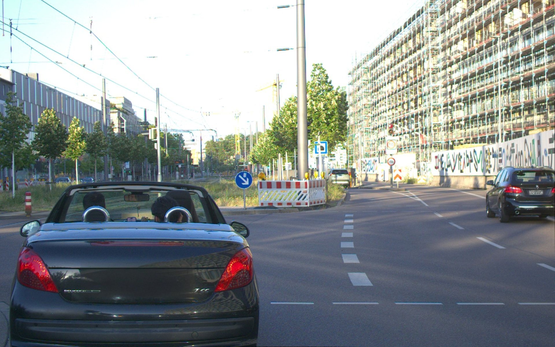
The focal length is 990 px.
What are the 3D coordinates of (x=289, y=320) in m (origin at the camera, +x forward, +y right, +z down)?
(9.91, 0.13, 1.50)

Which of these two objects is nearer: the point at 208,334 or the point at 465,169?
the point at 208,334

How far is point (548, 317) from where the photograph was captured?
10383mm

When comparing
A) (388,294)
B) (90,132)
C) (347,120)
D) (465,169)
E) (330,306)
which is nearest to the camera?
(330,306)

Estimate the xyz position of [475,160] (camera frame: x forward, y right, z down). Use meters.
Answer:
(73.28, 14.77, -0.72)

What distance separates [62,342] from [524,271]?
33.4 ft

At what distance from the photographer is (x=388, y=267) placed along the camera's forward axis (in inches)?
610

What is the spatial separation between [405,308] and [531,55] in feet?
225

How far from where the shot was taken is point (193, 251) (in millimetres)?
6334

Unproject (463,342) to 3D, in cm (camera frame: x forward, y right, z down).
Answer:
(868, 164, 151)

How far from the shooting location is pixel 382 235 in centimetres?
2290

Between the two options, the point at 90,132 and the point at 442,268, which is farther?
the point at 90,132

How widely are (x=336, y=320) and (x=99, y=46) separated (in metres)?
29.1

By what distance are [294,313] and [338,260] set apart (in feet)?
20.2

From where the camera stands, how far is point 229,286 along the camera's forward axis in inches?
248

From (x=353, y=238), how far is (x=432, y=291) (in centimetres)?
927

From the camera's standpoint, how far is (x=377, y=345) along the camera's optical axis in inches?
338

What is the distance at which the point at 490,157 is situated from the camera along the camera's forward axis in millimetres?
68322

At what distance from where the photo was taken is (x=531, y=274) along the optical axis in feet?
47.3

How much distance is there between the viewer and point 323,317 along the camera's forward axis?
1023 cm

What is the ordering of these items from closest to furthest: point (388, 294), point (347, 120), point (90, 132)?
point (388, 294) → point (347, 120) → point (90, 132)

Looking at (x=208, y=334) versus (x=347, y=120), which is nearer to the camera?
(x=208, y=334)

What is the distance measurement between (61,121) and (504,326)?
178ft
